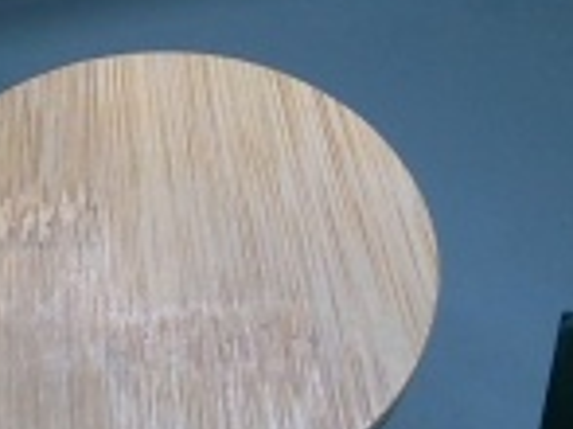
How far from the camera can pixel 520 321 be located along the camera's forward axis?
197 mm

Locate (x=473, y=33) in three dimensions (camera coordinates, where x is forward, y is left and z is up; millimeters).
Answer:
(253, -49, 49)

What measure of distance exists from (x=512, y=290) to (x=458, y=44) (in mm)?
79

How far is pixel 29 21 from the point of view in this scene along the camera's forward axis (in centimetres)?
24.5

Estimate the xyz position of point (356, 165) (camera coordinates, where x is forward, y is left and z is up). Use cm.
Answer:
(11.0, -0.8, 0.6)

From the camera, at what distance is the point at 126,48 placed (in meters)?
0.241

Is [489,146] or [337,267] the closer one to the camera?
[337,267]

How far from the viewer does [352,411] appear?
0.292 ft

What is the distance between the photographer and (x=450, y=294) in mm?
200

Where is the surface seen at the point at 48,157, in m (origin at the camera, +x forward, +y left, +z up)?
(0.107, 0.031, 0.007)

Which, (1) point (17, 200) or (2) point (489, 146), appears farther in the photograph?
(2) point (489, 146)

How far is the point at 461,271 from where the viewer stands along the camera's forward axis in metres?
0.204

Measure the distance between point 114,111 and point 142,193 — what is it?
0.015 metres

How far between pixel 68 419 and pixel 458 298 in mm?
129

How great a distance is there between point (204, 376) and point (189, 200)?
0.024m

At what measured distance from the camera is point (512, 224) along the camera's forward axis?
8.42 inches

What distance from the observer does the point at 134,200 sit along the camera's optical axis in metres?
0.104

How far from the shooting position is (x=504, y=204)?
0.712ft

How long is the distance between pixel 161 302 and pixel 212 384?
0.038 ft
